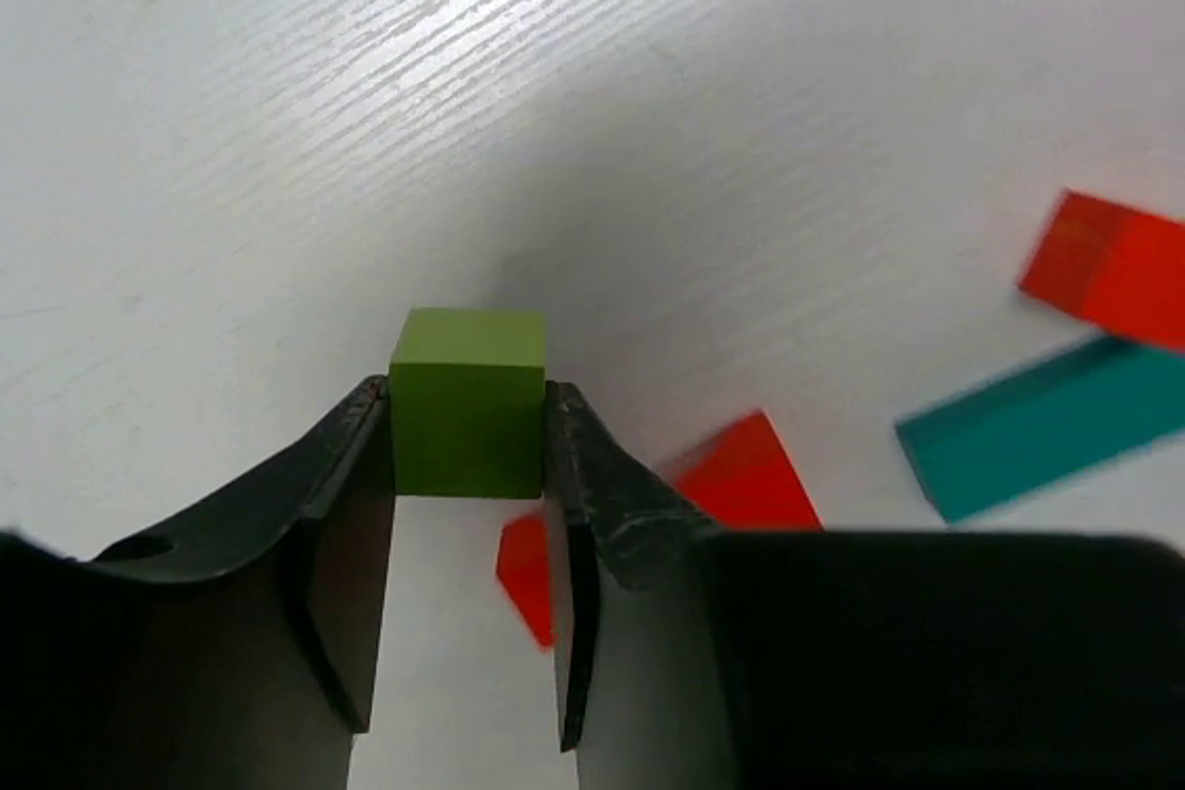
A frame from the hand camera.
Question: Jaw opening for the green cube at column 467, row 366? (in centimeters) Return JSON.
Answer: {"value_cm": 2.4}

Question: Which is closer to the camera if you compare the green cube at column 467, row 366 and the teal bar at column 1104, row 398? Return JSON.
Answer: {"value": "green cube"}

